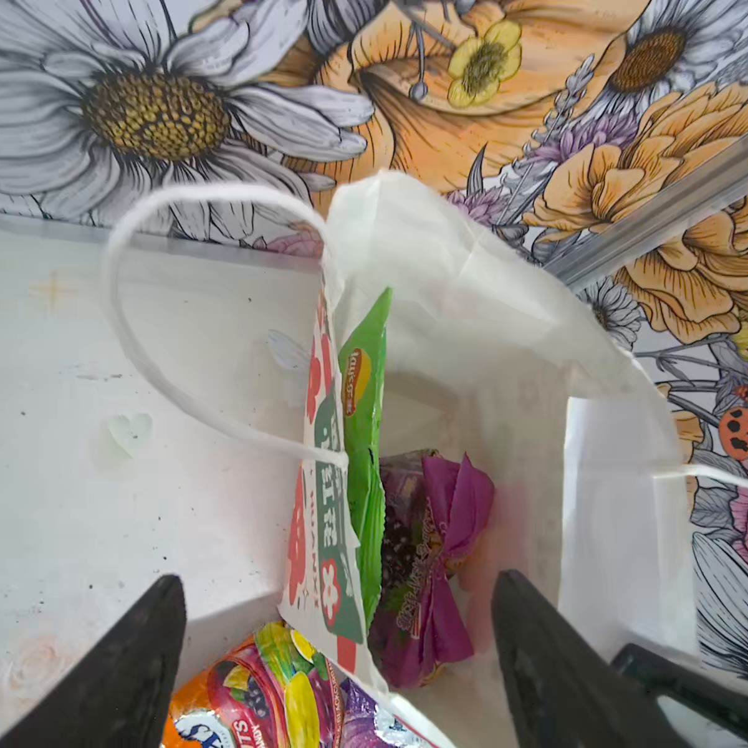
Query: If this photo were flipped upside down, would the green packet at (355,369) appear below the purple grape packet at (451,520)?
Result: yes
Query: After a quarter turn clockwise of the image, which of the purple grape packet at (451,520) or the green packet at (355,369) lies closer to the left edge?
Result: the purple grape packet
